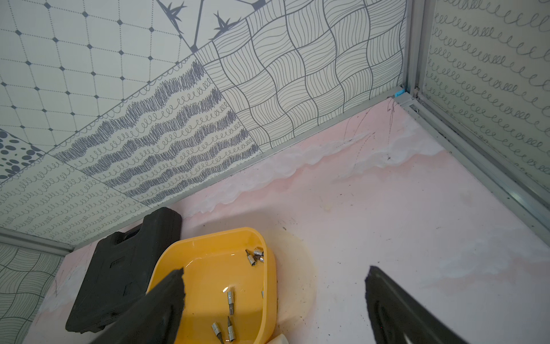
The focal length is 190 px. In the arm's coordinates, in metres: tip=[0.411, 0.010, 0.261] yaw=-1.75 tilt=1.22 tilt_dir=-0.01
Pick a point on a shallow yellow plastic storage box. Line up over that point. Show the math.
Shallow yellow plastic storage box: at (210, 257)
Going straight down, the gripper lands at: (346, 323)
Error right in the image ~ -0.249 m
Error up in the image ~ 0.106 m
Image right, in the arm's axes = (cos(yaw), sin(yaw)) = (cos(-1.75), sin(-1.75)) = (-0.178, -0.984)
Image up, in the arm's axes = (-sin(yaw), cos(yaw)) = (0.984, -0.178)
Move = error right * image right + error up * image up = -0.249 * (-0.178, -0.984) + 0.106 * (0.984, -0.178) = (0.149, 0.226) m
Target = tip + move = (0.411, 0.010) + (0.149, 0.226) = (0.560, 0.236) m
Length of the move = sqrt(0.149**2 + 0.226**2) = 0.271 m
Lined up before moving (within 0.02 m)? 0.271 >= 0.02, so no
